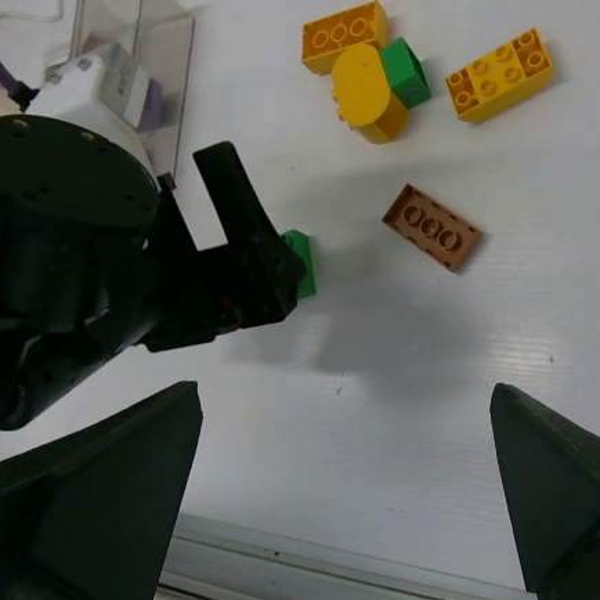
Question: If an outpainting tool extended the scene outward past the yellow brick @ (x=513, y=72), away from the green lego @ (x=405, y=76), which border would grow, right or left?
Answer: Right.

Question: A hand sweeping in sideways from the right side of the frame would come level with which one first, the yellow brick @ (x=513, y=72) or the green lego @ (x=405, y=76)?
Answer: The yellow brick.

